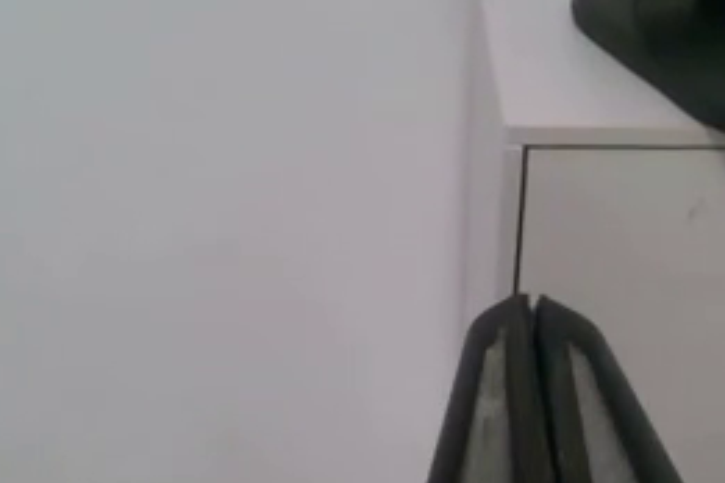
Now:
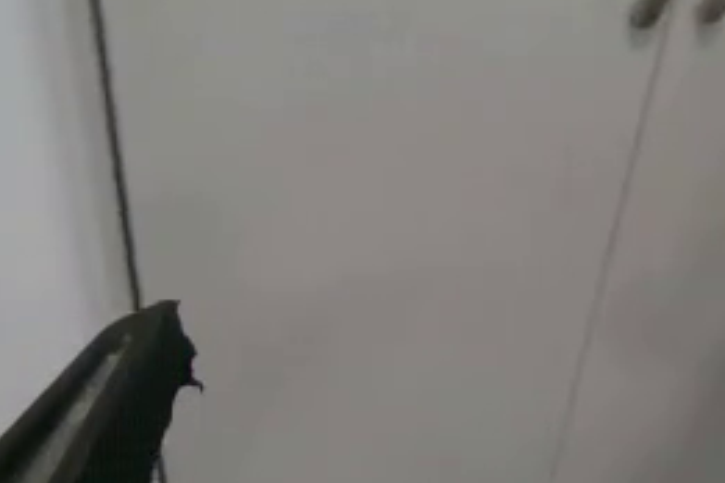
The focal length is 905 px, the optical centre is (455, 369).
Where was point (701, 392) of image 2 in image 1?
out of view
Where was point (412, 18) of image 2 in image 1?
out of view
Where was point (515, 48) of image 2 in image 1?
out of view
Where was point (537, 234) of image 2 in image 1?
out of view
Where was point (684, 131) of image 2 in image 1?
out of view
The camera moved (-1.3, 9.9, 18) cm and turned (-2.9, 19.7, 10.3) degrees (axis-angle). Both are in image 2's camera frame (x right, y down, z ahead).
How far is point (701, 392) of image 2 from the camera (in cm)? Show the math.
Same point in image 1: out of view, so can't triangulate
Depth: about 61.6 cm
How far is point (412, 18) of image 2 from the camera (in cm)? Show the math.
Same point in image 1: out of view, so can't triangulate
Depth: about 34.6 cm
